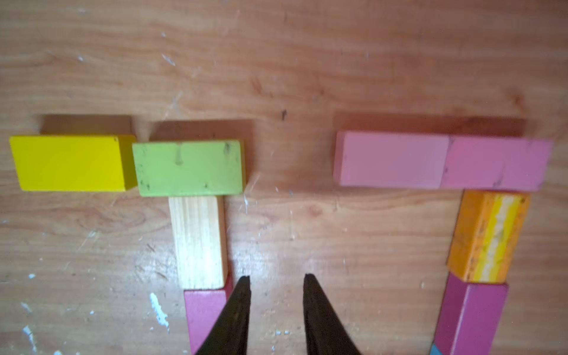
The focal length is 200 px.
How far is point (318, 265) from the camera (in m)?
0.145
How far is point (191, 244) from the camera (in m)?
0.127
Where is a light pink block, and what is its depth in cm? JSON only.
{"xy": [377, 159], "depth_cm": 11.5}
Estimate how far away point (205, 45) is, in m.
0.118
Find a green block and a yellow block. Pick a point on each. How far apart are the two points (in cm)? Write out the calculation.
Green block: pixel (178, 168), depth ≈ 11.6 cm
Yellow block: pixel (60, 163), depth ≈ 11.5 cm
Offset across the image ≈ 6.8 cm
Depth offset = 11.6 − 11.5 = 0.1 cm
Total distance = √(offset across the image² + depth offset²) = √(6.8² + 0.1²) = 6.8 cm
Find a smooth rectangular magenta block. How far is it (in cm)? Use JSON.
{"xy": [474, 302], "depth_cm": 13.4}
